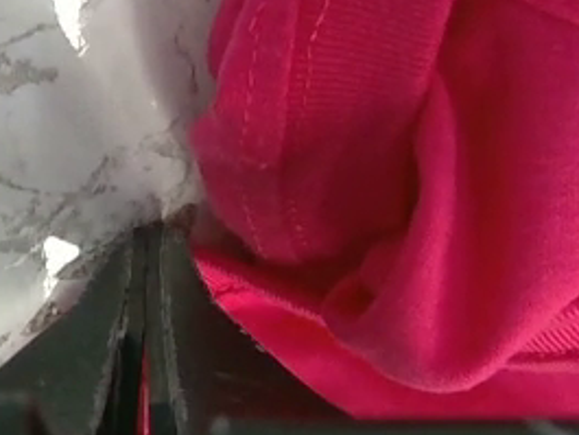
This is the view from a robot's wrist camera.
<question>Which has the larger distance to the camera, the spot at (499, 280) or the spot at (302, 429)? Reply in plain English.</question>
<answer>Probably the spot at (499, 280).</answer>
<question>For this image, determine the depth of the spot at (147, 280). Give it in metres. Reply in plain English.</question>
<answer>Somewhere near 0.118 m.</answer>
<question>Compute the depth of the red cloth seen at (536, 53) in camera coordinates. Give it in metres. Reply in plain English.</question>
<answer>Roughly 0.108 m from the viewpoint.</answer>
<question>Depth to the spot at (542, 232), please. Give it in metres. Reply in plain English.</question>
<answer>Depth: 0.112 m.</answer>
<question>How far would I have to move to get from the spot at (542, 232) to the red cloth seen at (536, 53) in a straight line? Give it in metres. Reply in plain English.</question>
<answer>0.022 m</answer>
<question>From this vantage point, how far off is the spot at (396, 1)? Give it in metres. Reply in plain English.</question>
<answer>The spot at (396, 1) sits about 0.104 m away.</answer>
